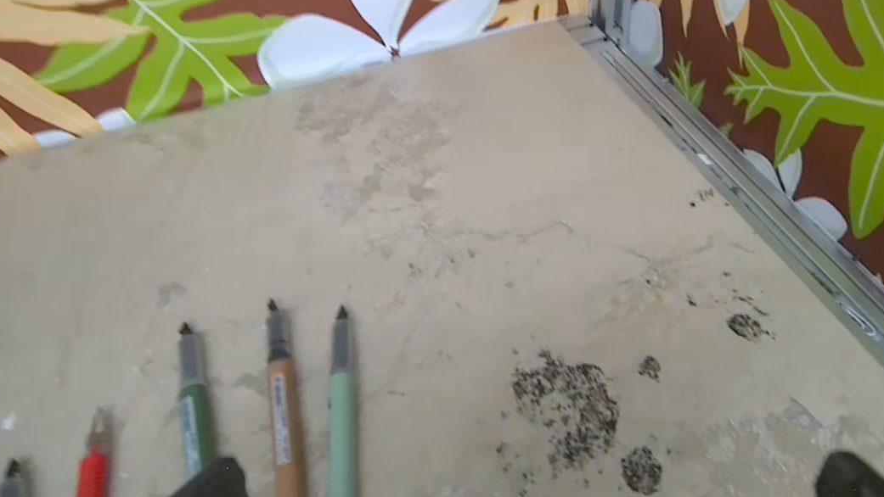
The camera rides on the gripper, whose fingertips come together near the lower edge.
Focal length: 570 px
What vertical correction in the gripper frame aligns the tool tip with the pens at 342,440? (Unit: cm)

It's 13.4 centimeters down.

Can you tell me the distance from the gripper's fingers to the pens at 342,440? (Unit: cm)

It measures 19.9 centimeters.

